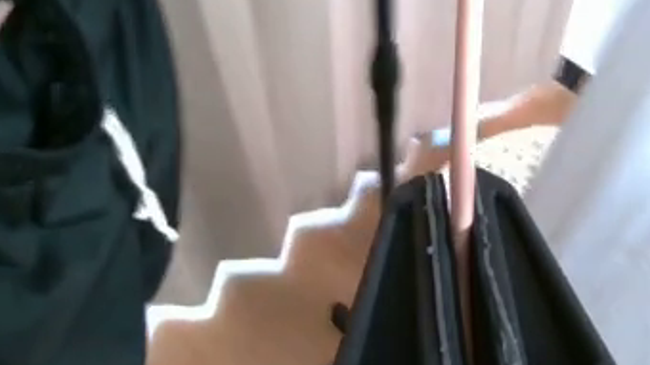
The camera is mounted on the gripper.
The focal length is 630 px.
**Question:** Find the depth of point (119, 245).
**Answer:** 50.2 centimeters.

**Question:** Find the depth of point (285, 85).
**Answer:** 108.7 centimeters.

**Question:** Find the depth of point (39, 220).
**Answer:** 40.8 centimeters.

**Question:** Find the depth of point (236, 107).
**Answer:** 106.7 centimeters.

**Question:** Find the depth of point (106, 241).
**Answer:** 46.6 centimeters.

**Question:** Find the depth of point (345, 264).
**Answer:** 137.5 centimeters.

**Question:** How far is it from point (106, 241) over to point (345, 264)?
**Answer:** 94.2 centimeters.

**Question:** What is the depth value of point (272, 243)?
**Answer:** 137.4 centimeters.

